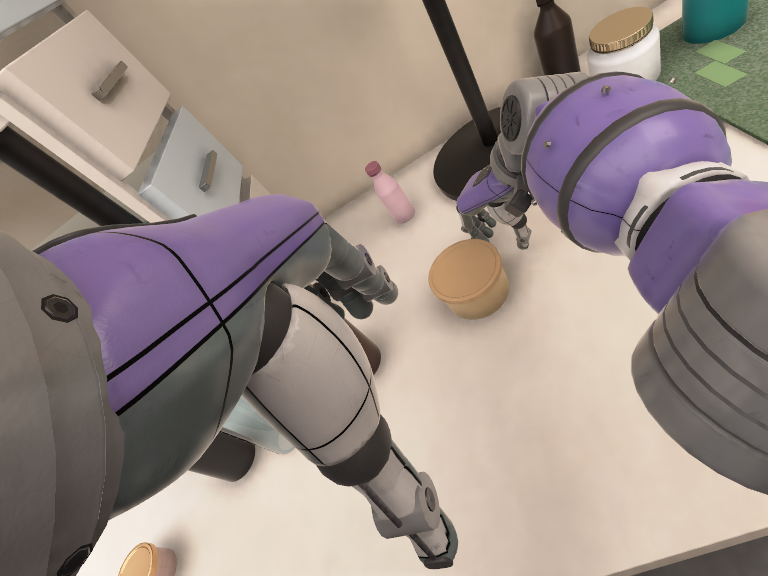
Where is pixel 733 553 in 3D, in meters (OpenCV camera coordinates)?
(0.757, 0.575, 0.871)

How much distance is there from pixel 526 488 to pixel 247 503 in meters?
0.41

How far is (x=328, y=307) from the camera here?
0.10 meters

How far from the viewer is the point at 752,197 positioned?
20.3cm

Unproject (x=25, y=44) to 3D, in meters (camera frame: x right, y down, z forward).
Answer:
(-0.543, -0.369, 0.608)

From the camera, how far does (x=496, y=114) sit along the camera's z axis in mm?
779

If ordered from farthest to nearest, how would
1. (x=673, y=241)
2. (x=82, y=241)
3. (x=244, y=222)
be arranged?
(x=673, y=241) → (x=244, y=222) → (x=82, y=241)

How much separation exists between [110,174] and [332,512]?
0.49 metres

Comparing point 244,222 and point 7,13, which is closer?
point 244,222

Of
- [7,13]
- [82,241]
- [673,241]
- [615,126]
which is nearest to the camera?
[82,241]

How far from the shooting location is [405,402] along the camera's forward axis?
55.6cm

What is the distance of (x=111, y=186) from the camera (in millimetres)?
452

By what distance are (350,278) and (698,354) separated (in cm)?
14.5

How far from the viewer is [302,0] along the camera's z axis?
635mm

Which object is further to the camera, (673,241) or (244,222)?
(673,241)

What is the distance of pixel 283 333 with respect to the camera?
8.8cm

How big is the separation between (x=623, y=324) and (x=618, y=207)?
10.48 inches

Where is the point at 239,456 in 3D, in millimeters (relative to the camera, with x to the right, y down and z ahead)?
(-221, 257, 614)

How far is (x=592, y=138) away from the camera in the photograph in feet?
0.84

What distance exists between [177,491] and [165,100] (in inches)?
24.93

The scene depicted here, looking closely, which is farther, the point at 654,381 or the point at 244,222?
the point at 654,381

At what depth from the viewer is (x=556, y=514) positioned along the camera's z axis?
1.312 ft

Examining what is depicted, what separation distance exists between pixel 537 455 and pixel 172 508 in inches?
23.66
